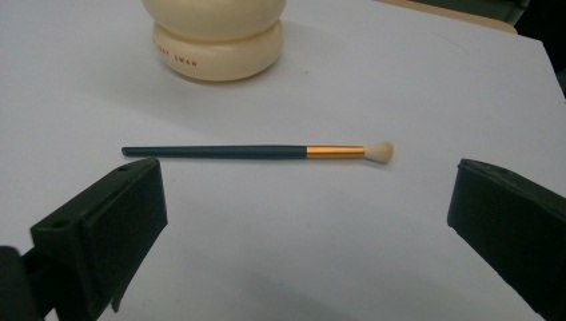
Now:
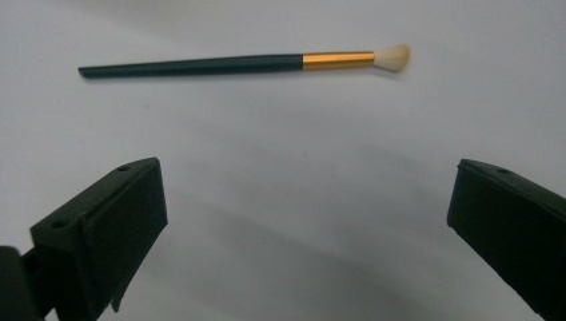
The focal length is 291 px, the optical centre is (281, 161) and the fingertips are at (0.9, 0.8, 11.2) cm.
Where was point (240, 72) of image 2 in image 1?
[255, 158]
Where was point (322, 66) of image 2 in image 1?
[322, 156]
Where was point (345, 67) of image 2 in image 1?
[341, 158]
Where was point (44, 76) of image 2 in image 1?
[93, 153]
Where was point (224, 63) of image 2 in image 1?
[242, 150]
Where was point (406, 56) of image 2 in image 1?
[390, 151]
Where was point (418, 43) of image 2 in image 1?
[400, 143]
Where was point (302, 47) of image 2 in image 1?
[306, 141]
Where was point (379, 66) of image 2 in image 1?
[369, 158]
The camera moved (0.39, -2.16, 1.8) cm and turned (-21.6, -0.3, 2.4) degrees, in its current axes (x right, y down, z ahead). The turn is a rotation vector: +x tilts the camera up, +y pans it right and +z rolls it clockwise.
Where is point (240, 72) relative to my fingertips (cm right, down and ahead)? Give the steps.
In image 1: (255, 158)
Lens distortion: small
With the camera's turn undone = (255, 158) rotated by (21.6, 0.3, -2.4) degrees = (252, 44)
Shift in y = 44 − 72 = -28 px
Pixels from centre = 44 − 161 = -117 px
Depth = (focal length × move down − pixels from centre × move ahead) / shift = (291 × (-2.16) − (-117) × 1.8) / (-28) = (-628.56 − (-210.6)) / (-28) = -417.96 / (-28) = 14.9 cm
Right of the camera = (x − centre x) × depth / focal length = (240 − 281) × 14.9 / 291 = -2.1 cm
Down from the camera = (y − centre y) × depth / focal length = (72 − 161) × 14.9 / 291 = -4.6 cm
Offset = (right, down, depth) − fingertips = (-2.1, -4.6, 14.9) − (0.9, 0.8, 11.2) = (-3.0, -5.4, 3.7) cm
Between the fingers? no
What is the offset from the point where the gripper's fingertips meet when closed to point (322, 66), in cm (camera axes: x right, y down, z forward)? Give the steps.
In image 1: (322, 156)
Lens distortion: small
With the camera's turn undone = (322, 156) rotated by (21.6, 0.3, -2.4) degrees = (324, 38)
Shift in y = 38 − 66 = -28 px
Pixels from centre = 38 − 161 = -123 px
Depth = (focal length × move down − pixels from centre × move ahead) / shift = (291 × (-2.16) − (-123) × 1.8) / (-28) = (-628.56 − (-221.4)) / (-28) = -407.16 / (-28) = 14.5 cm
Right of the camera = (x − centre x) × depth / focal length = (322 − 281) × 14.5 / 291 = 2.0 cm
Down from the camera = (y − centre y) × depth / focal length = (66 − 161) × 14.5 / 291 = -4.7 cm
Offset = (right, down, depth) − fingertips = (2.0, -4.7, 14.5) − (0.9, 0.8, 11.2) = (1.1, -5.5, 3.3) cm
Between the fingers? no
